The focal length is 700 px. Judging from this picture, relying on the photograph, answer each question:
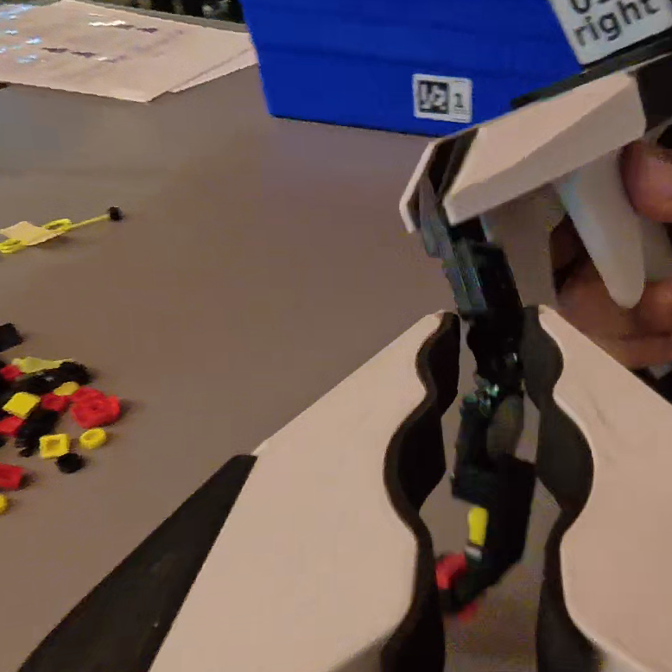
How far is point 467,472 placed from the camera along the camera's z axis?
13.4cm

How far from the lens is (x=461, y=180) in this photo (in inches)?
5.63

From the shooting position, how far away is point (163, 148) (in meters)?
0.508

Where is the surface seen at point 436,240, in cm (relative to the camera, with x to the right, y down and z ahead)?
(2.3, -2.0, 14.5)

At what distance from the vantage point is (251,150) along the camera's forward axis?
1.647ft

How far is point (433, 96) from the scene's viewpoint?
1.640 ft

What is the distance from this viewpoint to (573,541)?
76 mm

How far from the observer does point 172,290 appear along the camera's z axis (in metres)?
0.361

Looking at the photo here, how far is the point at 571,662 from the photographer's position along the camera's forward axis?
6.9cm

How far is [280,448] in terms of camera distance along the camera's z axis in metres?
0.101
